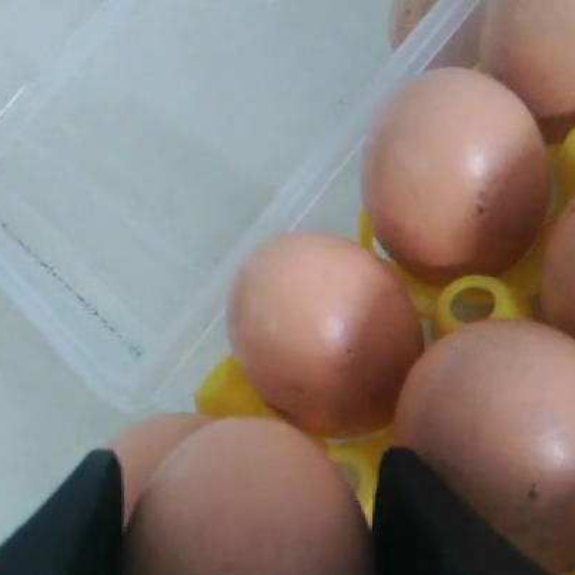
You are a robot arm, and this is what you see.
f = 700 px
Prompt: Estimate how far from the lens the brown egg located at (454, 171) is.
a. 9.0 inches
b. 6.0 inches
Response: b

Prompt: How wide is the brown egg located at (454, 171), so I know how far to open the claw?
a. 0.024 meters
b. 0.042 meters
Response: b

